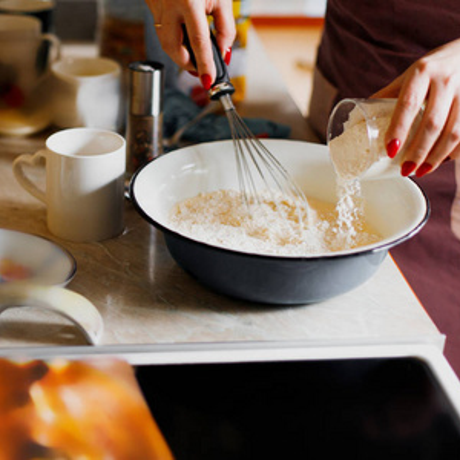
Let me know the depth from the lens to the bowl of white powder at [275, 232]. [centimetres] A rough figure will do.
Approximately 110 cm

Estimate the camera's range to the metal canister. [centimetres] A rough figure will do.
Approximately 126 cm

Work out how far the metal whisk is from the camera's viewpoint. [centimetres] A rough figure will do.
Approximately 122 cm

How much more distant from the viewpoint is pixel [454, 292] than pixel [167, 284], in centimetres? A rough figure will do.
Approximately 24 cm

